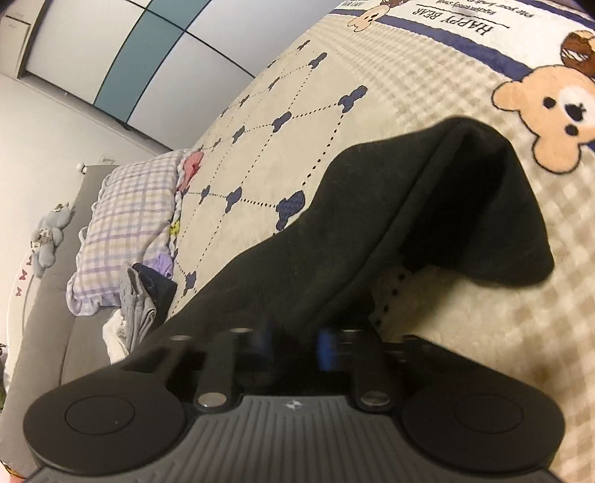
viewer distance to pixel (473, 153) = 105 mm
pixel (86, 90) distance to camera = 1192 mm
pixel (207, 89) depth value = 1397 mm
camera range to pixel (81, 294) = 691 mm
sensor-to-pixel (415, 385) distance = 63 mm
